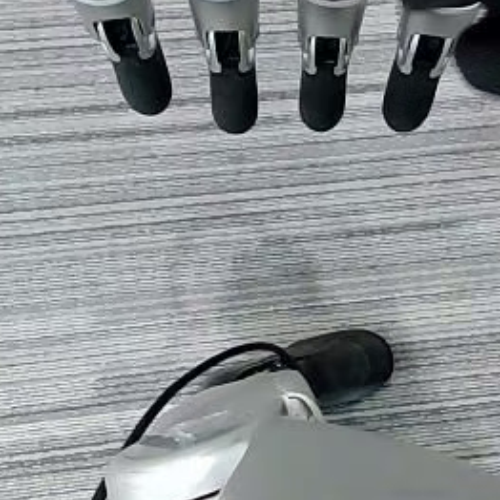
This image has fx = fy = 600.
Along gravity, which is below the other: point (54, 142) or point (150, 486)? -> Point (54, 142).
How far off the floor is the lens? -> 0.615m.
